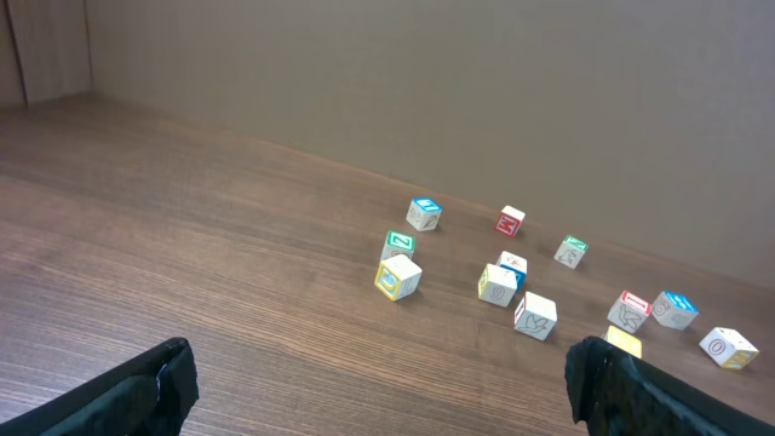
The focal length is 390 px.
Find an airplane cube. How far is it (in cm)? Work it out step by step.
Pixel: (537, 309)
Endpoints: (517, 308), (554, 324)
Size in pixels = sqrt((554 - 517)^2 + (324 - 308)^2) = 40 px
Actual size ≈ 3.6 cm
Depth = focal length * actual size / size in pixels = 390 * 3.6 / 40 = 35.1 cm
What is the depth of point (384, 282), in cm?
38.2
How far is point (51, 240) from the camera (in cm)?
33.3
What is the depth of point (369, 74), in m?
0.56
